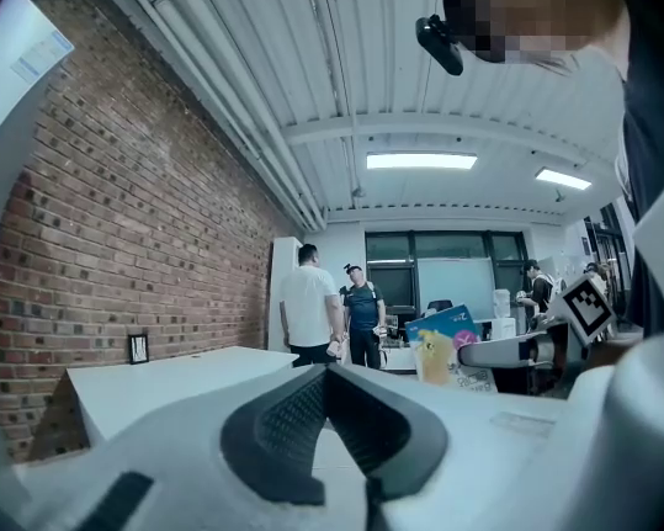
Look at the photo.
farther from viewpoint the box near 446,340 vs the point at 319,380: The box near 446,340.
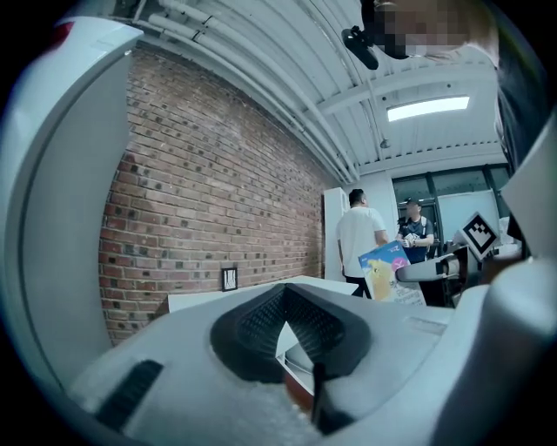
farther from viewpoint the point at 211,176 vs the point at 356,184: The point at 356,184.
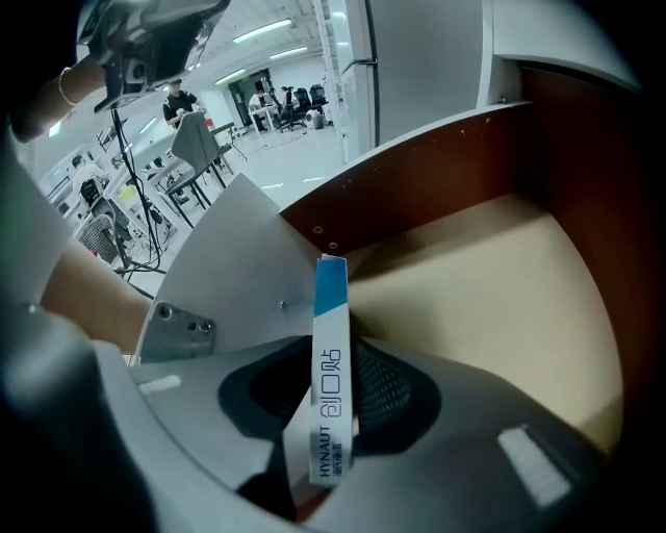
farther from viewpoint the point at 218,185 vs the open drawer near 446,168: The point at 218,185.
